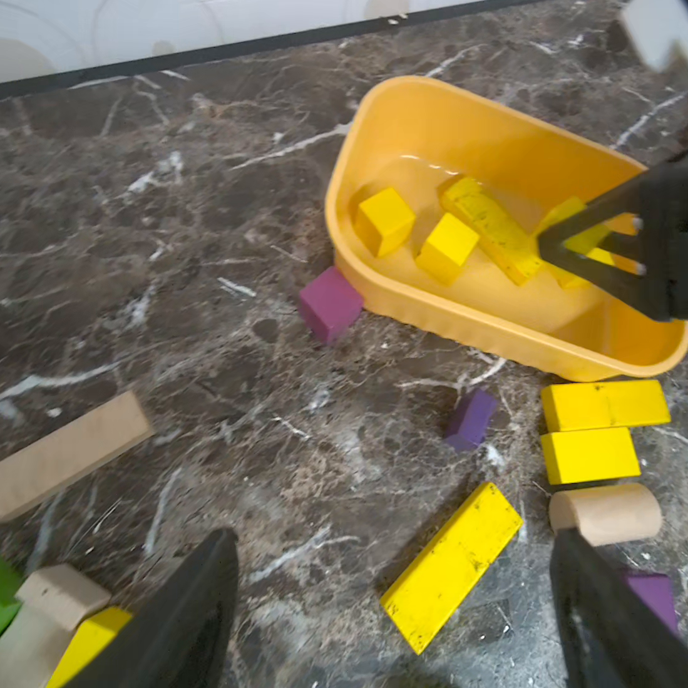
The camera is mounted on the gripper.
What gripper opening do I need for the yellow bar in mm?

Approx. 34mm

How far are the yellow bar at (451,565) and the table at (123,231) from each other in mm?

Approx. 285mm

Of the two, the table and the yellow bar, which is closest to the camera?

The yellow bar

